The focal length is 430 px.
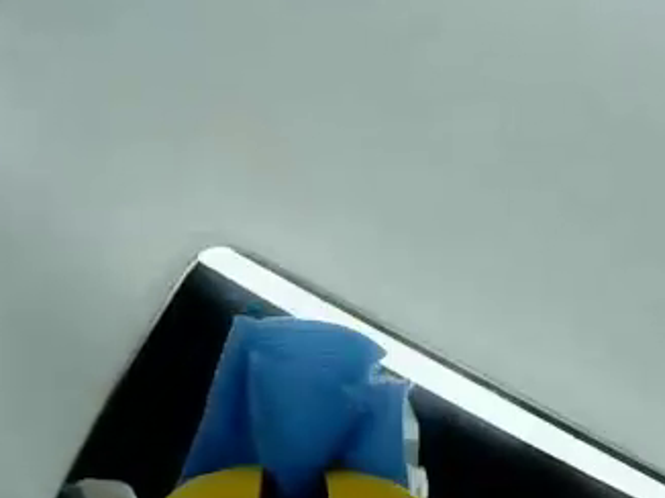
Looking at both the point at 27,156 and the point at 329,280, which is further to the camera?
the point at 27,156

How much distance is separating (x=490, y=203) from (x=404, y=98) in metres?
0.058

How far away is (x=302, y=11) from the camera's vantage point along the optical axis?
202mm

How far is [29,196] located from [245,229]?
4.63 inches

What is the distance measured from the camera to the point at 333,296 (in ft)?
0.484

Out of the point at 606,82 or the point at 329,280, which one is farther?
the point at 606,82

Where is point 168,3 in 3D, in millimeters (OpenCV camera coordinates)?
(-93, -151, 215)

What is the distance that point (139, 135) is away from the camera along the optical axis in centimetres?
17.9

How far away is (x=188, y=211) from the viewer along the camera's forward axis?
0.536ft

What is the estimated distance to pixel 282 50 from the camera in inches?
7.53

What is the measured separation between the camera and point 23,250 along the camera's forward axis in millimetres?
162

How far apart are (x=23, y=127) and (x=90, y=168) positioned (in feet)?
0.232

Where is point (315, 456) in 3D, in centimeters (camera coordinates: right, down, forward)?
(-0.3, 5.0, 9.6)

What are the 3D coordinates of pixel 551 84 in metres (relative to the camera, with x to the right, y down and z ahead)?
(0.108, -0.080, 0.179)

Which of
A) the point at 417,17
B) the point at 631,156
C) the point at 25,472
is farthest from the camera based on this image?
the point at 417,17

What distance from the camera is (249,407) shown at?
0.102m

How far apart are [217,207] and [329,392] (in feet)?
0.302

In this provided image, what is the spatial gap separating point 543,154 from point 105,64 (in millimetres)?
226

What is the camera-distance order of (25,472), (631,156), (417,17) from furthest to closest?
(417,17) > (631,156) > (25,472)

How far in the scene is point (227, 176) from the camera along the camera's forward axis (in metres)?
0.168

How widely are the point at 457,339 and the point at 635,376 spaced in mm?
79

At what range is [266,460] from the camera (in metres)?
0.096

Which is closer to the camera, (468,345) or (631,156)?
(468,345)
